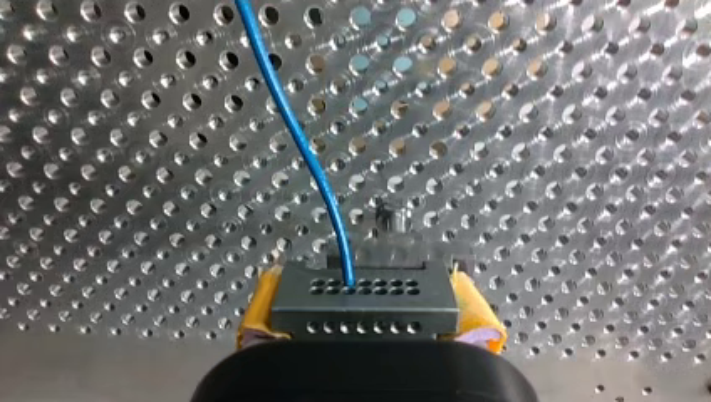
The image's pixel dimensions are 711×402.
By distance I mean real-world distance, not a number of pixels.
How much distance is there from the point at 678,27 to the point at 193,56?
0.217 m

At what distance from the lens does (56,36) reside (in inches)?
9.15

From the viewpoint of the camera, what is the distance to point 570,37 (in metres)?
0.222

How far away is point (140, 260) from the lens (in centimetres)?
29.2

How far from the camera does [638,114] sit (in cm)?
23.7

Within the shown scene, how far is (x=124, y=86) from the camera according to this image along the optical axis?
0.242 m

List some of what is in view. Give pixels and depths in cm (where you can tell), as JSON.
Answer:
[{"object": "blue cable", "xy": [297, 139]}, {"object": "grey connector", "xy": [366, 300], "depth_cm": 11.2}, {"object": "small fixture stub", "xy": [393, 220], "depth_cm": 26.2}]

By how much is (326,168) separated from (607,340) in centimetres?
19.9

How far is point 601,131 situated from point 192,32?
0.643 ft

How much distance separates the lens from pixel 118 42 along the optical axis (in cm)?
23.2

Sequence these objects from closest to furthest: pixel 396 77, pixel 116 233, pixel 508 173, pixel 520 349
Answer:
pixel 396 77, pixel 508 173, pixel 116 233, pixel 520 349

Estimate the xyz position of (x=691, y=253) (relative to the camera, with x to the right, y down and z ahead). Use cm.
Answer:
(18.0, 2.1, 27.2)

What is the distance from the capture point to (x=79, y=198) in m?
0.273

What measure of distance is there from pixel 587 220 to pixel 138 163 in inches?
9.31

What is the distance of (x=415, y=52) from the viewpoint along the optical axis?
0.748 feet

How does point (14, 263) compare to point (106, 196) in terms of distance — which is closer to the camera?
point (106, 196)

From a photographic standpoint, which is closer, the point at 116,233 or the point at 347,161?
the point at 347,161

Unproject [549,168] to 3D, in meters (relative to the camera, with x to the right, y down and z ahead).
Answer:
(0.096, -0.023, 0.252)
